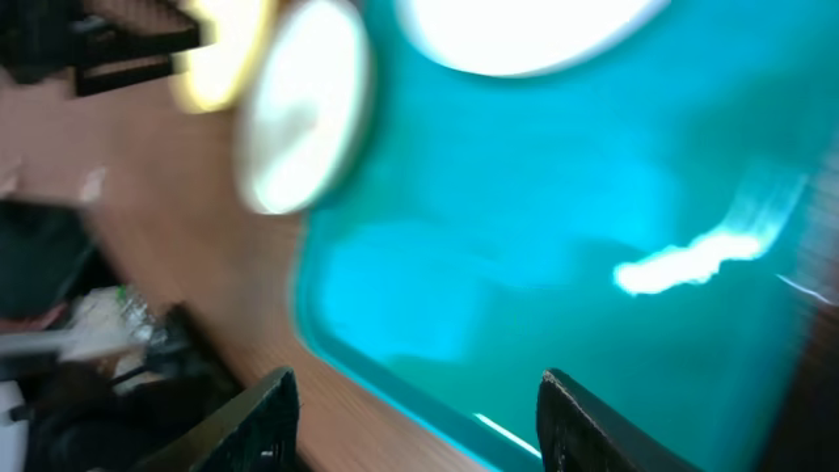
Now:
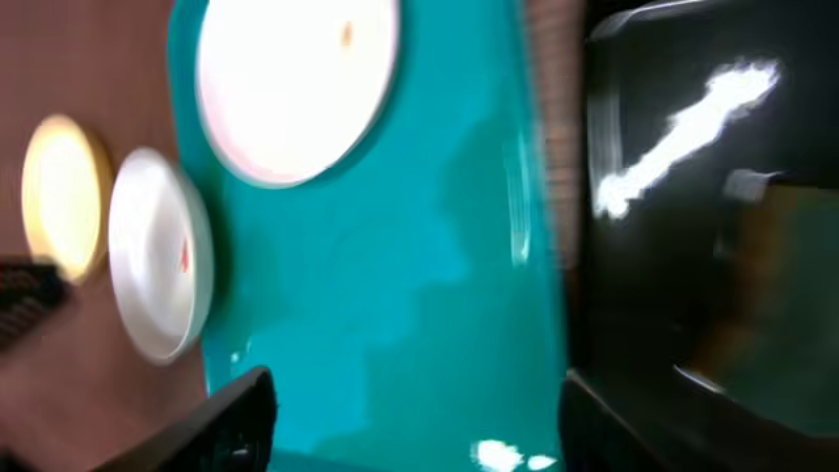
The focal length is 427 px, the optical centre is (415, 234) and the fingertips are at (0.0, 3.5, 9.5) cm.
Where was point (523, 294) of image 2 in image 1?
[732, 302]
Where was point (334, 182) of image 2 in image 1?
[535, 88]
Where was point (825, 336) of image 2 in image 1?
out of view
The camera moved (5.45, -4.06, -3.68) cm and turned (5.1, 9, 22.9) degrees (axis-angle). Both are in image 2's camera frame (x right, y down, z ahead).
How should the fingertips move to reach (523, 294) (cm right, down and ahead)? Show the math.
Same point in image 1: (732, 302)
Lens distortion: small
Corrected for the turn = (732, 302) rotated by (-5.1, -9, -22.9) degrees = (649, 227)
Disparity in x = 649 − 523 = 126 px
Pixels from centre = 649 − 415 = 234 px
Depth = (focal length × move right − pixels from centre × move ahead) / disparity = (427 × 5.45 − 234 × (-3.68)) / 126 = (2327.15 − (-861.12)) / 126 = 3188.27 / 126 = 25.3 cm
Right of the camera = (x − centre x) × depth / focal length = (523 − 415) × 25.3 / 427 = 6.4 cm
Down from the camera = (y − centre y) × depth / focal length = (294 − 234) × 25.3 / 427 = 3.6 cm
From the fingertips = (right, down, depth) − fingertips = (6.4, 3.6, 25.3) − (0.0, 3.5, 9.5) = (6.4, 0.1, 15.8) cm
Would the fingertips close on that exact spot? no
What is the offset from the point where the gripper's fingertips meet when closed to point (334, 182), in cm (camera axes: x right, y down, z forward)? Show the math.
Same point in image 1: (535, 88)
Lens distortion: small
Corrected for the turn = (535, 88) rotated by (-5.1, -9, -22.9) degrees = (409, 111)
Disparity in x = 409 − 334 = 75 px
Pixels from centre = 409 − 415 = -6 px
Depth = (focal length × move right − pixels from centre × move ahead) / disparity = (427 × 5.45 − (-6) × (-3.68)) / 75 = (2327.15 − 22.08) / 75 = 2305.07 / 75 = 30.7 cm
Right of the camera = (x − centre x) × depth / focal length = (334 − 415) × 30.7 / 427 = -5.8 cm
Down from the camera = (y − centre y) × depth / focal length = (182 − 234) × 30.7 / 427 = -3.7 cm
From the fingertips = (right, down, depth) − fingertips = (-5.8, -3.7, 30.7) − (0.0, 3.5, 9.5) = (-5.8, -7.2, 21.2) cm
Would the fingertips close on that exact spot? no
